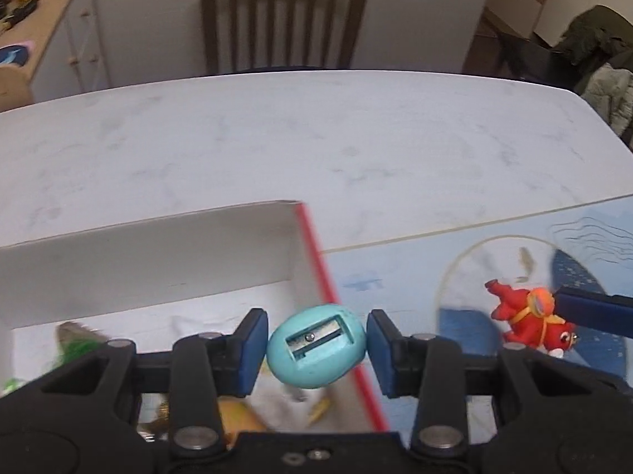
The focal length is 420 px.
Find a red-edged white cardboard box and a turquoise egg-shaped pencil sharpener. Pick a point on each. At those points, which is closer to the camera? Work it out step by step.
Red-edged white cardboard box: pixel (132, 280), depth ~ 29.3 cm
Turquoise egg-shaped pencil sharpener: pixel (317, 345), depth ~ 13.8 cm
Compare the depths: 13.8 < 29.3
Answer: turquoise egg-shaped pencil sharpener
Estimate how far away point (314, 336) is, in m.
0.141
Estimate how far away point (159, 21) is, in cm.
99.6
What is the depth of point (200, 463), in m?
0.055
